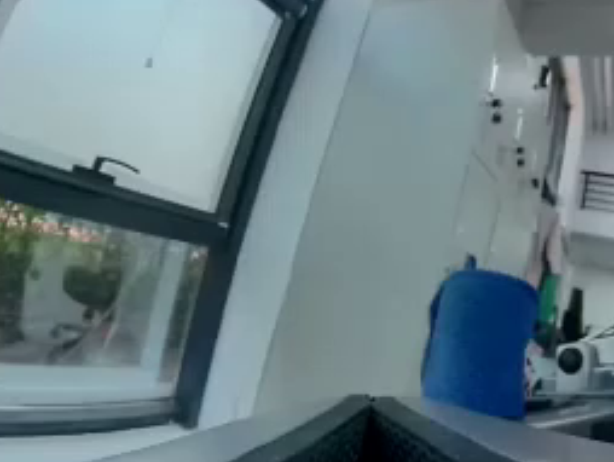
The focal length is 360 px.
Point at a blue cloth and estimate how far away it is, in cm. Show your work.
Pixel: (479, 315)
Endpoints: (429, 336), (525, 348)
Apparent size = √((525 − 429)² + (348 − 336)²) = 97 px
Real size ≈ 4.1 cm
Depth = focal length × real size ÷ apparent size = 360 × 4.1 ÷ 97 = 15.2 cm
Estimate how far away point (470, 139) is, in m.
0.821
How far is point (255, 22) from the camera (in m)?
1.146
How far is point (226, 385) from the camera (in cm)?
107.7
